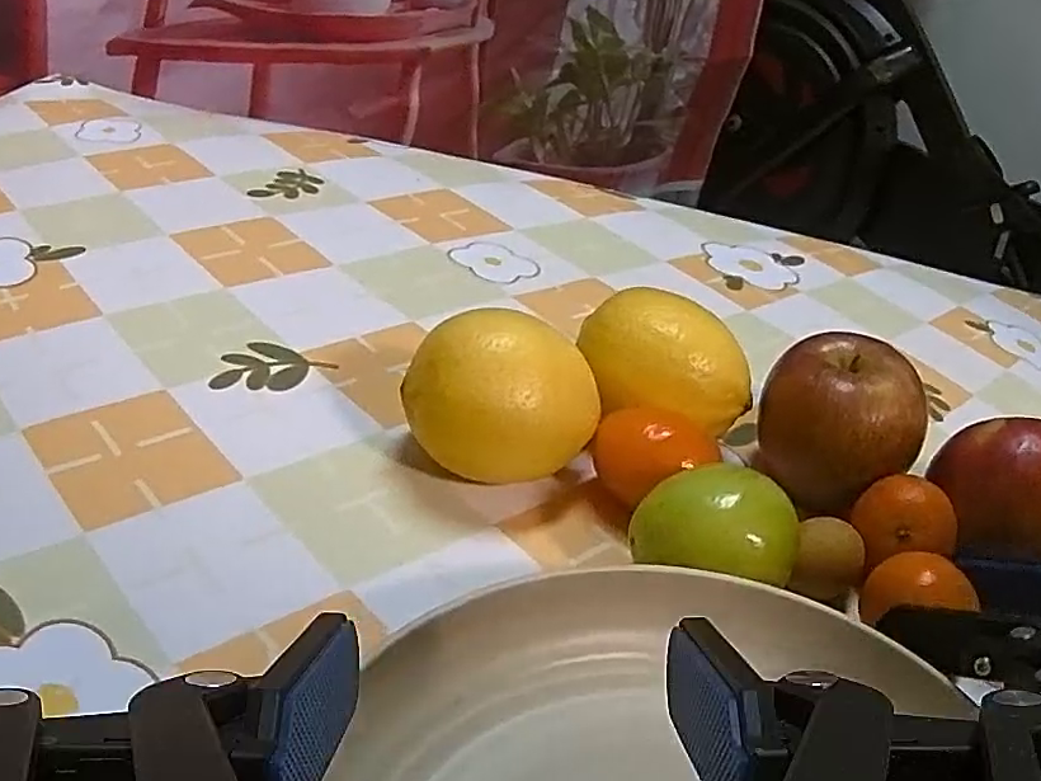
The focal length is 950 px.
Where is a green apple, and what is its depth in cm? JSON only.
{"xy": [728, 520], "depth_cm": 26.2}
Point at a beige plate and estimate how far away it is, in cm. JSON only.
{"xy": [509, 761], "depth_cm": 21.5}
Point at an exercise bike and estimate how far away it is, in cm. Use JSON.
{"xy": [813, 153], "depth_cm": 141.3}
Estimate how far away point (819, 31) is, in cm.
132.1
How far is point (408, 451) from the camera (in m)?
0.318
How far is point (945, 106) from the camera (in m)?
1.238
